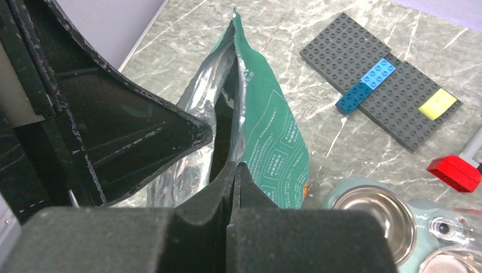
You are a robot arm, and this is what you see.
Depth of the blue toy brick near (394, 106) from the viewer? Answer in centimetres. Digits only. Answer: 46.3
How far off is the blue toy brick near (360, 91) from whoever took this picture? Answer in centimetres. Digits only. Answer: 46.7
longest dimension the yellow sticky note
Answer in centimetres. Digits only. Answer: 5.2
